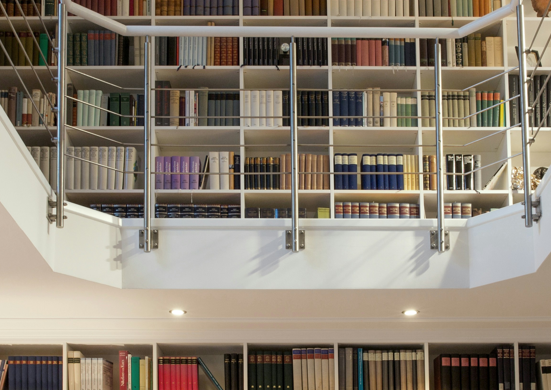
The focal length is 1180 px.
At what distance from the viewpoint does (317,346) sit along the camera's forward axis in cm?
603

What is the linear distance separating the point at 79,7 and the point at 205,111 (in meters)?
1.66

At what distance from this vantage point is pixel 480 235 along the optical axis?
16.3 feet

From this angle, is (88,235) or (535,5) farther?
(535,5)

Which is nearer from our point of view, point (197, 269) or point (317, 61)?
point (197, 269)

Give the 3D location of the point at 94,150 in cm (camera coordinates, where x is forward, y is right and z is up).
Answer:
(612, -93, 23)

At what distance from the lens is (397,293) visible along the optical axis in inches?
203

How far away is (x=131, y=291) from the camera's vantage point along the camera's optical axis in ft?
16.4

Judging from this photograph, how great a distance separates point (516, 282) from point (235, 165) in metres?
1.70

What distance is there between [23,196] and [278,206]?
2.22 metres

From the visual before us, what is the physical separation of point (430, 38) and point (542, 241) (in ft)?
5.62

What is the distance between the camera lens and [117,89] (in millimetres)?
5662

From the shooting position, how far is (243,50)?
6178 mm

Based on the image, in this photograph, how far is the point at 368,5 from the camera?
20.6 feet

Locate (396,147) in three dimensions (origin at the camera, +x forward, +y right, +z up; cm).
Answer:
(618, 64, 25)

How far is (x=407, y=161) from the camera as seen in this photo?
19.9ft

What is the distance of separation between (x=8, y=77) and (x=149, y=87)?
171 centimetres

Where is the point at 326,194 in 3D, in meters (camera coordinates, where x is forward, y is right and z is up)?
(6.00, 0.26, 0.00)

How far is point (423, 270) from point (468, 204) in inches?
49.1

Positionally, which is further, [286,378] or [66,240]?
[286,378]

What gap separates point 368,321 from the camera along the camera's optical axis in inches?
228
